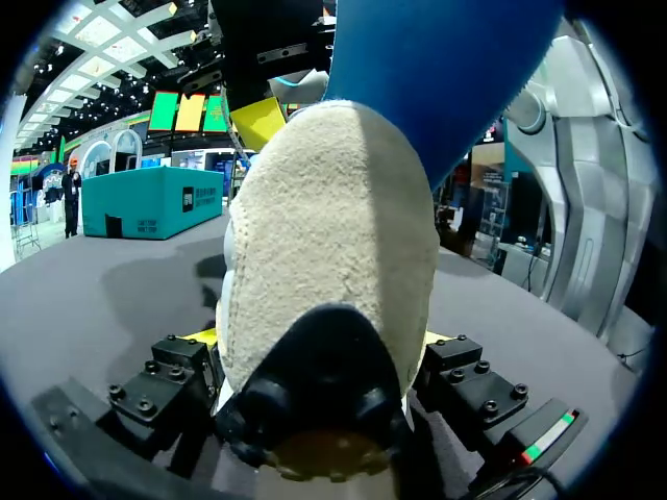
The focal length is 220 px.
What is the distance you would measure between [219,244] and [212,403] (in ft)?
1.044

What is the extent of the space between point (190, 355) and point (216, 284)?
6.10 inches

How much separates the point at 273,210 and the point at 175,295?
178 mm

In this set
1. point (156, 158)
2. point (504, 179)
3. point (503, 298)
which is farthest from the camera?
point (156, 158)

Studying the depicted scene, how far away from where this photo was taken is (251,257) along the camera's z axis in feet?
0.197

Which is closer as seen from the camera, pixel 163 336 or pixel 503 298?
pixel 163 336

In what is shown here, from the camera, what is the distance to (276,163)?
6.1cm

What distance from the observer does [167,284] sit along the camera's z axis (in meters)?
0.186

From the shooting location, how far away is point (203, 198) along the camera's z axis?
1.638ft

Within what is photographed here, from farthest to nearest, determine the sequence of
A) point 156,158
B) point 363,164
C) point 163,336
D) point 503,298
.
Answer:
point 156,158, point 503,298, point 163,336, point 363,164

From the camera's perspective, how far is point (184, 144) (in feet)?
14.076

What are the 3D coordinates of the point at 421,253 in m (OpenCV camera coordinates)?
(0.030, 0.001, 0.065)

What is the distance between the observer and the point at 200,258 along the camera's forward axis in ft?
0.884

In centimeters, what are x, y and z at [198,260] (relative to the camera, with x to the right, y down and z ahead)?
(-17.3, 1.5, 26.3)

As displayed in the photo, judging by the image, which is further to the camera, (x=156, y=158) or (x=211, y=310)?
(x=156, y=158)

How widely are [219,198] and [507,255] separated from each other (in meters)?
1.339

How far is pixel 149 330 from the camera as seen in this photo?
0.378ft

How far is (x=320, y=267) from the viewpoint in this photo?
0.058 m

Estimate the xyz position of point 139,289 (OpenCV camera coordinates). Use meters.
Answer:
(-0.194, 0.041, 0.164)

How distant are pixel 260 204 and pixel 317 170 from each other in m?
0.019

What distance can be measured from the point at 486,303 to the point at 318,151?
0.260 meters

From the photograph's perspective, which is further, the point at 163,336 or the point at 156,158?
the point at 156,158

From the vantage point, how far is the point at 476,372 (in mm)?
59
